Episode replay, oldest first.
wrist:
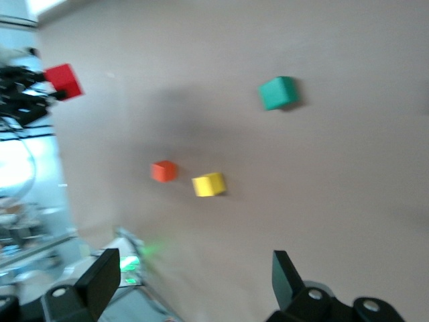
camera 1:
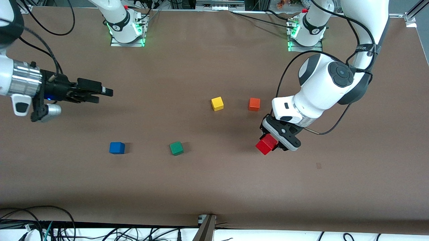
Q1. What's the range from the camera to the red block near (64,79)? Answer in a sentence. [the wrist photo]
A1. The depth is 20.9 in.

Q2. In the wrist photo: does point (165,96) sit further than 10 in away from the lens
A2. Yes.

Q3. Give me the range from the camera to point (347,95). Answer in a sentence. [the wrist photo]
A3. The depth is 17.6 in.

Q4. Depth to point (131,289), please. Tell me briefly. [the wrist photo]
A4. Approximately 44.4 in.

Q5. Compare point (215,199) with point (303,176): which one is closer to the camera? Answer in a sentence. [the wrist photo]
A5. Point (303,176) is closer to the camera.

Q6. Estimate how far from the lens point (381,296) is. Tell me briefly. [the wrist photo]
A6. Estimated at 19.1 in.

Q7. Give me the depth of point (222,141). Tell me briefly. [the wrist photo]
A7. 25.8 in, roughly.

